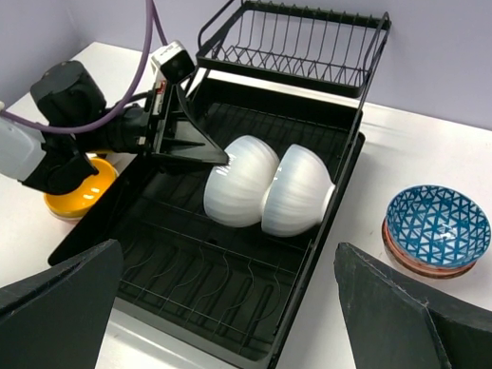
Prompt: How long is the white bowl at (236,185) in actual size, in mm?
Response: 116 millimeters

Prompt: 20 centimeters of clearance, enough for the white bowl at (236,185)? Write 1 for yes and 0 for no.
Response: 1

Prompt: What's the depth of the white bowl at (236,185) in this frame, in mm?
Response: 448 millimeters

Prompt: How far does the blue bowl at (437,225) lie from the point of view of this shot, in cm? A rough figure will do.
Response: 50 centimeters

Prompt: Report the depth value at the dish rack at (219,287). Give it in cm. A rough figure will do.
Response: 49 centimeters

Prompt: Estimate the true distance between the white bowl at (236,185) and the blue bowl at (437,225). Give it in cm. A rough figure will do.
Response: 28 centimeters

